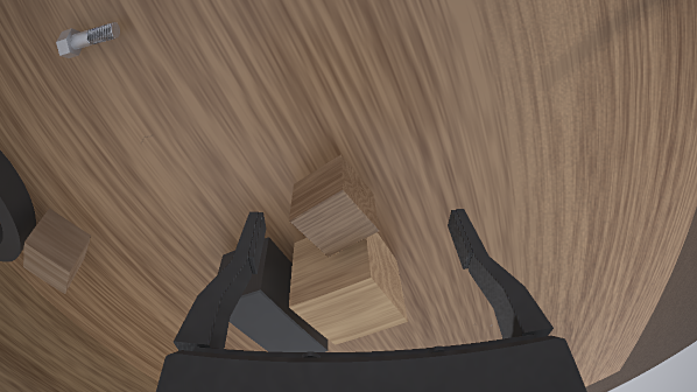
(1) Estimate the left/right move needed to align the gripper with the roll of tape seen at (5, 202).
Solution: left 9.0 in
(2) How far am I from the bolt, measured at the fingertips?
Solution: 6.2 in
(3) how far in front of the tool tip is the roll of tape, along the approach
Solution: 0.6 in
